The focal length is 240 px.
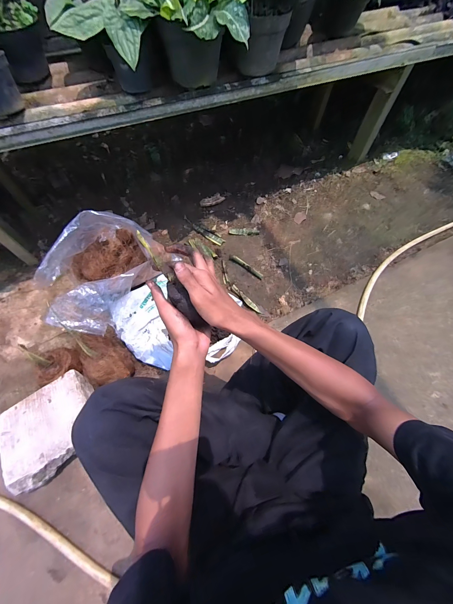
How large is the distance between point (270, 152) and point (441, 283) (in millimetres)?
1054

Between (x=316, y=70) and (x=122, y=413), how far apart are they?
3.647 feet

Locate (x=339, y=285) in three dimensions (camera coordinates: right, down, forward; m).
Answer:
(0.403, -0.059, 0.860)

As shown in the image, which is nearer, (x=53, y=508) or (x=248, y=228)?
(x=53, y=508)

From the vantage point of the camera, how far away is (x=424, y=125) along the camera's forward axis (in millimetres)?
1518

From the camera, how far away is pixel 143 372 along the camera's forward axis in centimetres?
71.8

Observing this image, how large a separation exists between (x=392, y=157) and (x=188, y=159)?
104.7cm

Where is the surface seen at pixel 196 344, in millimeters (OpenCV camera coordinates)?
(-46, 64, 366)

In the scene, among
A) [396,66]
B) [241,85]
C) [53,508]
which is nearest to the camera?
[53,508]

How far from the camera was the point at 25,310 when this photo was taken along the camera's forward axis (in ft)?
2.68

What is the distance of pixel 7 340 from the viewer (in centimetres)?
76.4

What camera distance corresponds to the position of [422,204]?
3.528ft

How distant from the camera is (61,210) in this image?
43.74 inches

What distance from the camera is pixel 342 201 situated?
1.08 metres

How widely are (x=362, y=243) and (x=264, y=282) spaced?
44.6 cm

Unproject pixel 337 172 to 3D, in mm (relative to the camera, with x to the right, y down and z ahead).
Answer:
(545, -636, 1181)

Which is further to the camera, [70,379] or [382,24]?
[382,24]

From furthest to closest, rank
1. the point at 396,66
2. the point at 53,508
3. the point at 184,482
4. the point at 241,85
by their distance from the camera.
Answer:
1. the point at 396,66
2. the point at 241,85
3. the point at 53,508
4. the point at 184,482

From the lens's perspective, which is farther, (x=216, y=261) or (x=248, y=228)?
(x=248, y=228)

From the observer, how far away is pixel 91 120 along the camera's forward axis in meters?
0.64

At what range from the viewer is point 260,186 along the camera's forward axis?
1203mm

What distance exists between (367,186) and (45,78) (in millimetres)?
1256

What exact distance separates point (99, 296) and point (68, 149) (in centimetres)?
112.9
